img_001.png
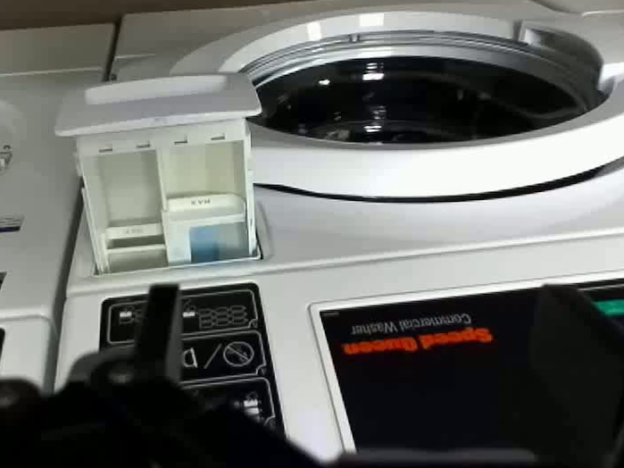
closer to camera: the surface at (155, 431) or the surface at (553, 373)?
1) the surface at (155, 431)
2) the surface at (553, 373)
1
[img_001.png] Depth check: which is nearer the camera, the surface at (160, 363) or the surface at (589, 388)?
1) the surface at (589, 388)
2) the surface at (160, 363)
2
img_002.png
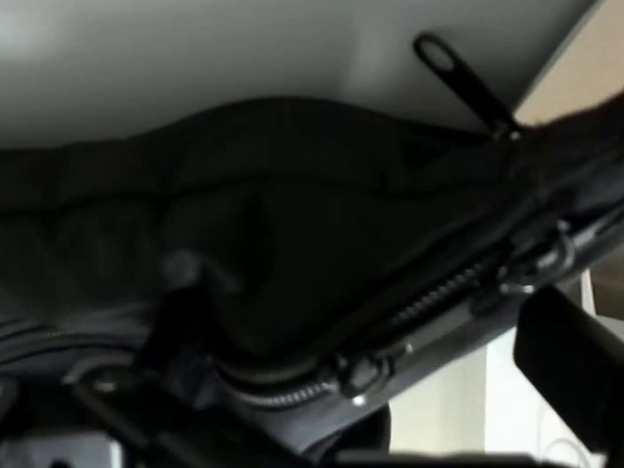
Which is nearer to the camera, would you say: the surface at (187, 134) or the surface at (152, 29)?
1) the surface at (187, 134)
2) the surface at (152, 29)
2
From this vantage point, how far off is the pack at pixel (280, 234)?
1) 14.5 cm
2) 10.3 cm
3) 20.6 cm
1
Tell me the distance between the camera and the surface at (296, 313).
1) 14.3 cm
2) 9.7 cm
1
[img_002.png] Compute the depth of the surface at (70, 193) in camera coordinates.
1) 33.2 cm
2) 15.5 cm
2
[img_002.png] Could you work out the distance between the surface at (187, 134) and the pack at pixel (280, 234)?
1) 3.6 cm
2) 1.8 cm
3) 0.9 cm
1
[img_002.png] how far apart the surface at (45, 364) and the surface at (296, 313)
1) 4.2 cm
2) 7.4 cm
2
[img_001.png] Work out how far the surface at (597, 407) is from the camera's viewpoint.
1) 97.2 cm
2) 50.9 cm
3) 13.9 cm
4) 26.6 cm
3
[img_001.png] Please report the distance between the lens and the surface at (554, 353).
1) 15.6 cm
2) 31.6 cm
1
